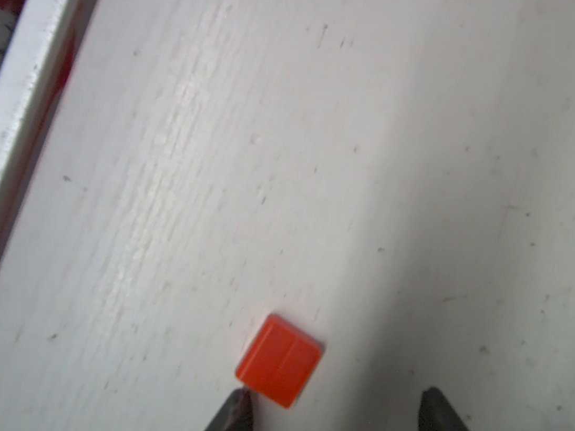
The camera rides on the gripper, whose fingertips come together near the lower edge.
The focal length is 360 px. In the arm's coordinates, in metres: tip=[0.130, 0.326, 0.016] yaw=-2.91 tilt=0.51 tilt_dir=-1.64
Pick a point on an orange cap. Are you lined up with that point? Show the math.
Orange cap: pixel (278, 360)
Going straight down, the gripper lands at: (335, 396)
Offset right in the picture ≈ -0.016 m
Offset up in the picture ≈ 0.013 m
Picture right, in the arm's axes = (cos(yaw), sin(yaw)) = (cos(-2.91), sin(-2.91)) = (-0.973, -0.230)
Picture up, in the arm's axes = (-sin(yaw), cos(yaw)) = (0.230, -0.973)
Move = offset right × picture right + offset up × picture up = -0.016 × (-0.973, -0.230) + 0.013 × (0.230, -0.973) = (0.019, -0.009) m
New position = tip + move = (0.130, 0.326) + (0.019, -0.009) = (0.149, 0.317) m
Length of the move = √(0.019² + (-0.009)²) = 0.021 m
Lined up (within 0.02 m)? 0.021 ≥ 0.02, so no
